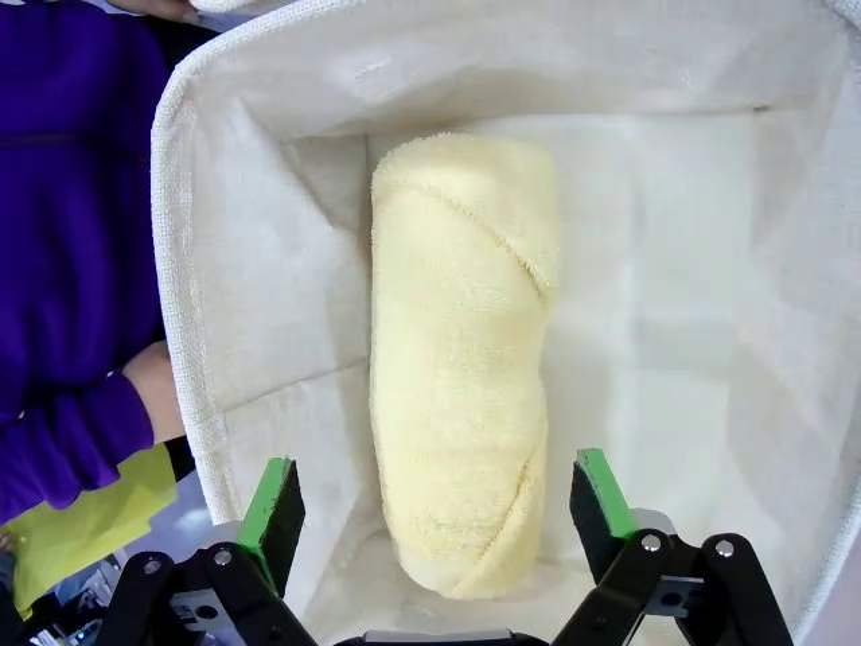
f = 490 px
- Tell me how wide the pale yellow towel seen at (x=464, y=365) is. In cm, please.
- About 7.2 cm across.
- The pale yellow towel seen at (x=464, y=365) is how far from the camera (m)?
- Depth: 0.187 m.
